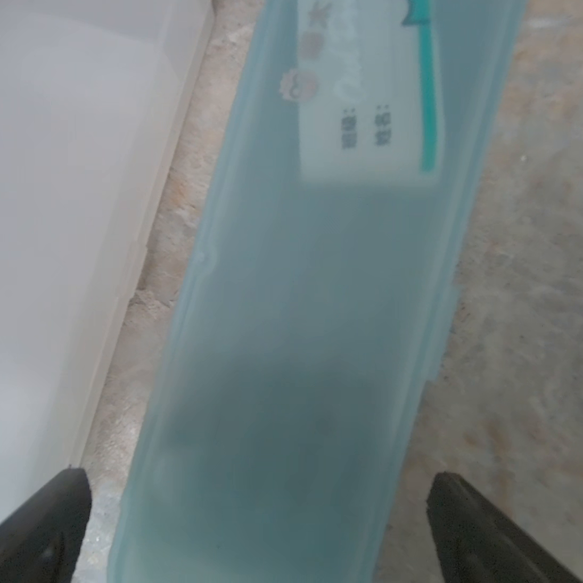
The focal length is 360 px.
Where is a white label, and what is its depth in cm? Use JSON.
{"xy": [364, 70], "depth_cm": 11.1}
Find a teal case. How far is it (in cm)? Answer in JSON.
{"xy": [287, 304], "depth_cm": 11.1}
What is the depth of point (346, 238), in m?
0.11
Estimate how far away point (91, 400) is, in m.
0.14
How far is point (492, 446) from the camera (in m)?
0.11
